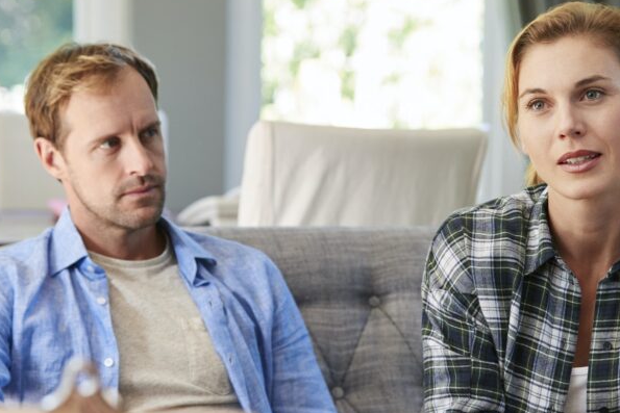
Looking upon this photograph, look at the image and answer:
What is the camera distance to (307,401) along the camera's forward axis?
6.28 feet

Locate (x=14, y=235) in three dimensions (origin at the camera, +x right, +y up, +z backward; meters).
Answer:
(-0.70, -0.07, -2.99)

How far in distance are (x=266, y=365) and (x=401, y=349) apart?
30 centimetres

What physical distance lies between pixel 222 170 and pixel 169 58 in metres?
0.50

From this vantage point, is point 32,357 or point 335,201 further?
point 335,201

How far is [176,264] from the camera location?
199 cm

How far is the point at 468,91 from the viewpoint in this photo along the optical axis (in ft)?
17.5

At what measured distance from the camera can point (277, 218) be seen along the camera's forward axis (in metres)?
2.74

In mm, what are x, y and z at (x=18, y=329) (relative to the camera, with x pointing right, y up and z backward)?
(-421, -177, -1814)

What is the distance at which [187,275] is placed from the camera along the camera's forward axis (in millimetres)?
1934

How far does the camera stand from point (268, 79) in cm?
522

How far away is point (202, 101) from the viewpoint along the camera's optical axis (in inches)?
203

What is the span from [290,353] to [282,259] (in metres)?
0.24

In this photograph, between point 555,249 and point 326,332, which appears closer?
point 555,249

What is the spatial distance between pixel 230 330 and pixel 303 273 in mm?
278

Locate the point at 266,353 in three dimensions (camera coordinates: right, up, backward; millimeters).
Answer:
(-67, -226, -1928)

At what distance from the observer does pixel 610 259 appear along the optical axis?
1.74 m

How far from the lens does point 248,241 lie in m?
2.15

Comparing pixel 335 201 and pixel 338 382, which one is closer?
pixel 338 382

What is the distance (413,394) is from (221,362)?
40cm

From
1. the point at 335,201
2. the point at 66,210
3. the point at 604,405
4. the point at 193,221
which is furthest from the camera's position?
the point at 193,221

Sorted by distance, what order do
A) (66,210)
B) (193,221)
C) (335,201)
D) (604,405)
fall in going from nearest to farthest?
(604,405), (66,210), (335,201), (193,221)

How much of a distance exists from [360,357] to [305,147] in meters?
0.76
